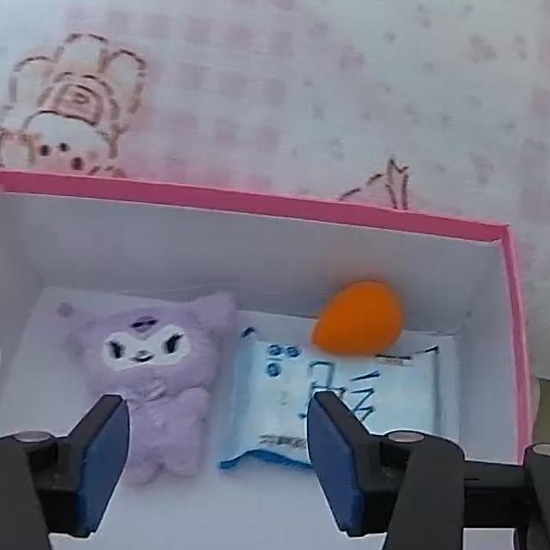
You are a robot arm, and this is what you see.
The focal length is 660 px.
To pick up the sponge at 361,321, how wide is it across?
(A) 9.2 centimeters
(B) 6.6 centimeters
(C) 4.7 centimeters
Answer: C
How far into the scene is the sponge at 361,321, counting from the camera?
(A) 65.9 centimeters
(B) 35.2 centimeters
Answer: B
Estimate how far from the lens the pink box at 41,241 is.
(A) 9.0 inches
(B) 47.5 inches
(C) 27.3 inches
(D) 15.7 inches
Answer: D
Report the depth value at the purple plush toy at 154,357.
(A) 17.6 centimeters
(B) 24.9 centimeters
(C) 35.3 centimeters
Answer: C
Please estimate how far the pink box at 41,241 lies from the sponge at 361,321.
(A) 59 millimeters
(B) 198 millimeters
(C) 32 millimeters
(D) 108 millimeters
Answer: B
